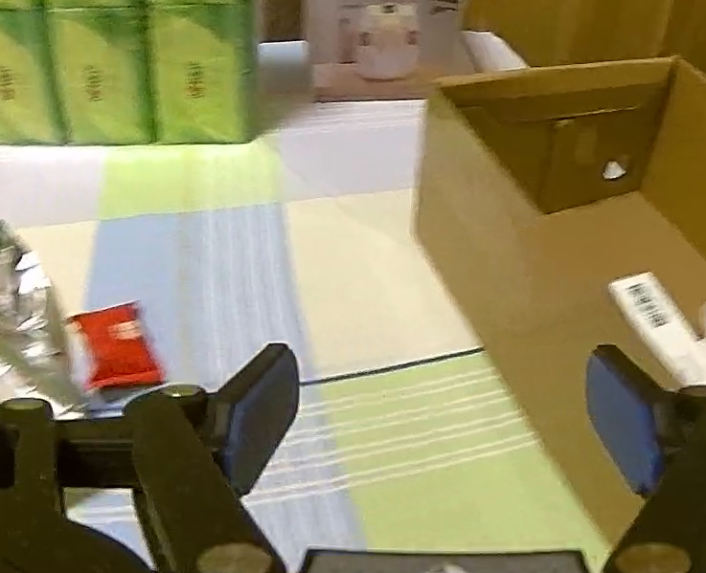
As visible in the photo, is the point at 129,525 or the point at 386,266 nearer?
the point at 129,525

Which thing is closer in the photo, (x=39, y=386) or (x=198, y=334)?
(x=39, y=386)

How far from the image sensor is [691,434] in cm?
8.5

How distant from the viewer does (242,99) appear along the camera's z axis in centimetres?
57.9

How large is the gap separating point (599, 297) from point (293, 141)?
376 mm

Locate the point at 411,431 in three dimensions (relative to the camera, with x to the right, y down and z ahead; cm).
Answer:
(3.2, 8.4, 40.6)

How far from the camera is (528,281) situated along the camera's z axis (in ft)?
1.193

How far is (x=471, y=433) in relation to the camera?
0.404m

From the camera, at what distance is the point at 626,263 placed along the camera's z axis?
0.512 m

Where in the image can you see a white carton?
(661,333)

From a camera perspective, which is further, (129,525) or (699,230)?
(699,230)

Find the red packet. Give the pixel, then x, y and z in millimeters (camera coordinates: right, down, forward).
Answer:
(120, 342), at (-142, 37, 419)

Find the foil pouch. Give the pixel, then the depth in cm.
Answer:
[0,333], 38.3 cm

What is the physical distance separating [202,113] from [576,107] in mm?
306

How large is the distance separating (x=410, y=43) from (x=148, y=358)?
38.2cm

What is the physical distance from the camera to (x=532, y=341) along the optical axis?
37.5 cm

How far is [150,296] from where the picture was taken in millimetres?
473

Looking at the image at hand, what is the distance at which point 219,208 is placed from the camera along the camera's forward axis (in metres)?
0.545

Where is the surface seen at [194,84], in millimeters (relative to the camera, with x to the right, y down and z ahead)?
(-133, -163, 564)

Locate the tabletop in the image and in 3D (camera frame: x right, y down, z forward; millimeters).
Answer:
(230,247), at (-89, -27, 511)
